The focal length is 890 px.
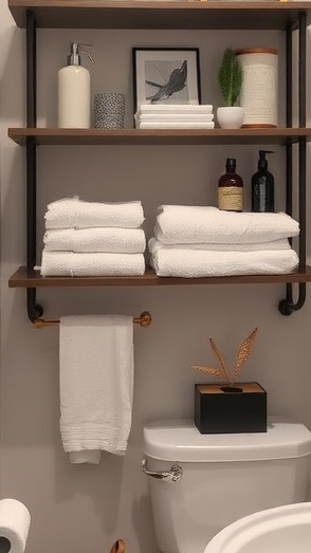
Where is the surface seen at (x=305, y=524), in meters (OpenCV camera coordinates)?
(0.27, 0.44, 1.60)

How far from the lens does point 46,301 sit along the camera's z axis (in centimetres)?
240

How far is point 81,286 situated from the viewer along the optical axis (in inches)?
86.4

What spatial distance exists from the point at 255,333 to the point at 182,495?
1.51 ft

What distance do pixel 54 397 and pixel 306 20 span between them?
120 cm

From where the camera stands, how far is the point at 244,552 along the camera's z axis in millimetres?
1524

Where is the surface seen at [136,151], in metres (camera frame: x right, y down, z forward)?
(-0.05, -0.34, 2.38)

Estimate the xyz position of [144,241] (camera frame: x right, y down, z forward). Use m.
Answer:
(-0.03, -0.09, 2.18)

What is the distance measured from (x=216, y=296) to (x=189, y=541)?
640mm

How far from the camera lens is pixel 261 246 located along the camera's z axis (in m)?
2.18

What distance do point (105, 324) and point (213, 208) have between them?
1.34ft

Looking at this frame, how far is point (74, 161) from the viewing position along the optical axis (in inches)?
93.5

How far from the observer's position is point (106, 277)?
2166 millimetres

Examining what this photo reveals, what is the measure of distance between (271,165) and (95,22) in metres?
0.61

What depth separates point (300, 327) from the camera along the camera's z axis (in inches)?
96.9

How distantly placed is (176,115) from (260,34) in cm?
40

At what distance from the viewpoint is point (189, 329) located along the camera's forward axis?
243 centimetres

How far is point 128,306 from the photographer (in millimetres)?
2414
